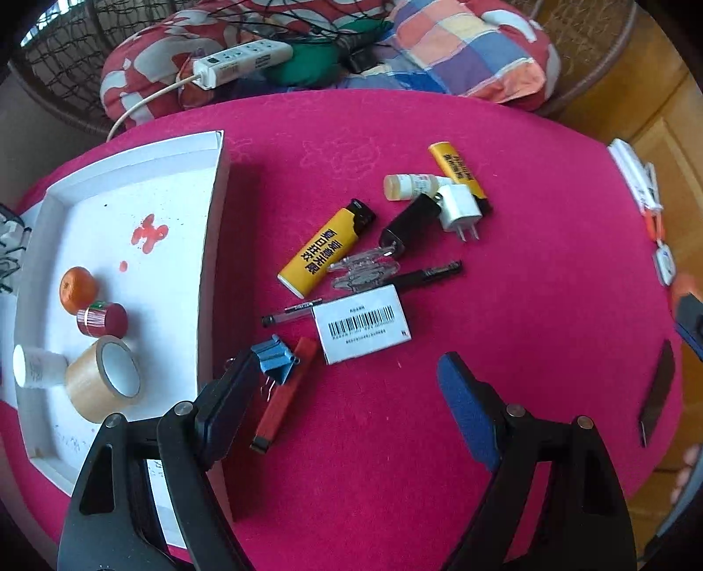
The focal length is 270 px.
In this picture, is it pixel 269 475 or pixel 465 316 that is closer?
pixel 269 475

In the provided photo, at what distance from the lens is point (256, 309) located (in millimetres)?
171

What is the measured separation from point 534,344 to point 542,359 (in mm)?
16

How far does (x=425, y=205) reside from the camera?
0.17 m

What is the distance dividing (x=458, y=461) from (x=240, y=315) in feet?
0.60

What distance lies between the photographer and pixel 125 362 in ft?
0.44

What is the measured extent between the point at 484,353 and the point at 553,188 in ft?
0.69

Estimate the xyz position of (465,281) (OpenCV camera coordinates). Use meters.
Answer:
(0.087, -0.004, 0.186)

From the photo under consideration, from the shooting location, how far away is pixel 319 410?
15.7cm

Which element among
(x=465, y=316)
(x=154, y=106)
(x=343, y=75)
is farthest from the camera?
(x=343, y=75)

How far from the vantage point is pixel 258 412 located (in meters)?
0.15

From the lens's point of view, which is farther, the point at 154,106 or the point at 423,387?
the point at 154,106

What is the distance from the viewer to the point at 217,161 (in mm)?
155

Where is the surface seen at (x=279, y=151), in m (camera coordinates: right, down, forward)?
(-0.060, -0.117, 0.207)

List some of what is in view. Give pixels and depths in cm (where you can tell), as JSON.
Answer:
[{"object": "gold band", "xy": [89, 379]}, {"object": "red stick", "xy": [286, 395], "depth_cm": 14.7}, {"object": "black plug", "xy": [408, 224], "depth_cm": 16.7}, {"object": "clear plastic clip", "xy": [367, 272]}, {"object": "mandarin", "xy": [77, 289]}, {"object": "black pen", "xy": [291, 313], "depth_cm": 17.1}]

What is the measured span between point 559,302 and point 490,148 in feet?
0.55

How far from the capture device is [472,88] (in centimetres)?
25.3

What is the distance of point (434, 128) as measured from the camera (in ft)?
0.75
